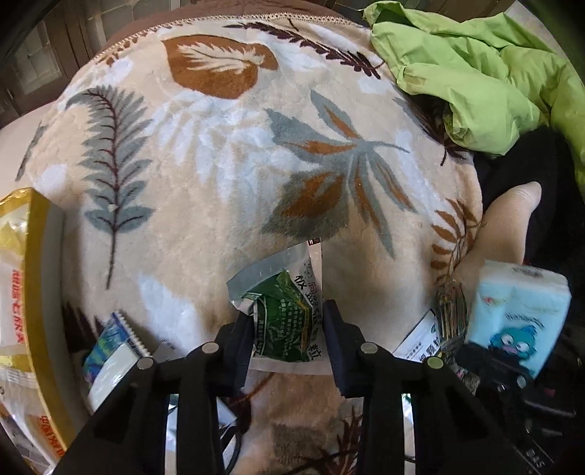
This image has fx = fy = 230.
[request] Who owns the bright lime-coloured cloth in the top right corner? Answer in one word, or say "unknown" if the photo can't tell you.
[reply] Unknown
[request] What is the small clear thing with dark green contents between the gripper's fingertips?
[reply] It is a small clear plastic packet or wrapper with something dark green inside.
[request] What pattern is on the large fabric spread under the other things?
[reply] It has a print of leaves and fronds in grey and brown tones.
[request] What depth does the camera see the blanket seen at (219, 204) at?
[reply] 13.4 cm
